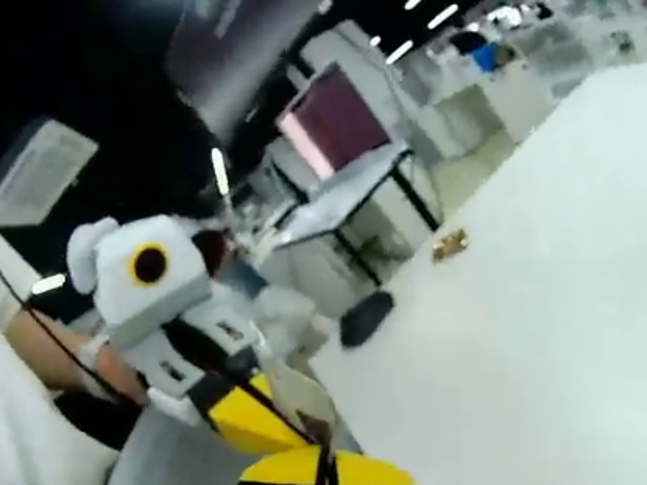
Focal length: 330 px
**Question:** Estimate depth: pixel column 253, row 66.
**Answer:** It's roughly 65.6 centimetres from the lens.

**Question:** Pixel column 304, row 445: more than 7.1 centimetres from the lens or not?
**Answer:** yep

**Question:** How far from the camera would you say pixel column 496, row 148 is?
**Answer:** Somewhere near 285.3 centimetres.

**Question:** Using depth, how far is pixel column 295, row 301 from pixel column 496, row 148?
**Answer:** approx 257.9 centimetres

